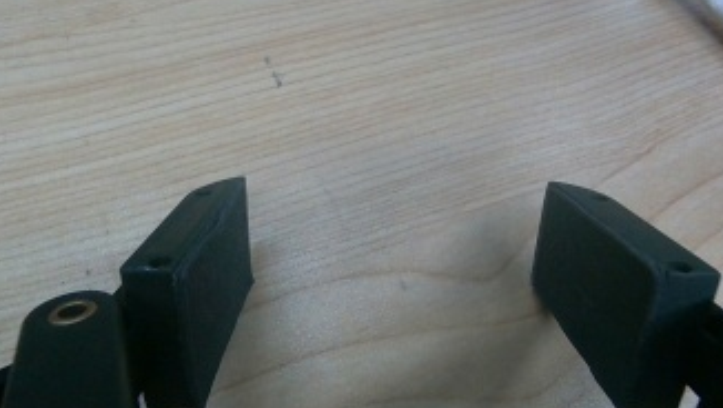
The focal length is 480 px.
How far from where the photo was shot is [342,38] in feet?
0.459

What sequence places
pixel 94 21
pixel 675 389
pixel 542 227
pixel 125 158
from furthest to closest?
pixel 94 21
pixel 125 158
pixel 542 227
pixel 675 389

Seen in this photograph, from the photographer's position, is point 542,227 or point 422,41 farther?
point 422,41

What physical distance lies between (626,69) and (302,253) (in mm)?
105

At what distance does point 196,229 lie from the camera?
0.073 meters

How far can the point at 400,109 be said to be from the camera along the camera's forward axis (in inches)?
5.06

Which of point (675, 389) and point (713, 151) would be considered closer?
point (675, 389)

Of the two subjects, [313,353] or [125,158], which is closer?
[313,353]

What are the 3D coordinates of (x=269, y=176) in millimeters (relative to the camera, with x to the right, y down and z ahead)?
(-23, -7, 118)

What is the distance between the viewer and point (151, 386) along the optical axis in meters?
0.066

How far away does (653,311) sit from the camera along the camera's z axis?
0.066 m

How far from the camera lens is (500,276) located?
10.8 centimetres

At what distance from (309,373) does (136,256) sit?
0.046 meters

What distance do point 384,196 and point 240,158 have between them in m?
0.037

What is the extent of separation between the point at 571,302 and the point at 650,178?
57mm

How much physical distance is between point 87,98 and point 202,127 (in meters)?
0.034

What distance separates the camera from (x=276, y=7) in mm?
145

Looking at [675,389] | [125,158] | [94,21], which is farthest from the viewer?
[94,21]

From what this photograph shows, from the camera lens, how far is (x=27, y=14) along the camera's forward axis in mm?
141

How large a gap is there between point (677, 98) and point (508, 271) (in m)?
0.074

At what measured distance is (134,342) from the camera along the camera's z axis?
65 millimetres

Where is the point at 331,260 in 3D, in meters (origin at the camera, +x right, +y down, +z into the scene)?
(-0.007, 0.013, 0.108)

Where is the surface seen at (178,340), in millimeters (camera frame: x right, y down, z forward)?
(-25, 18, 64)
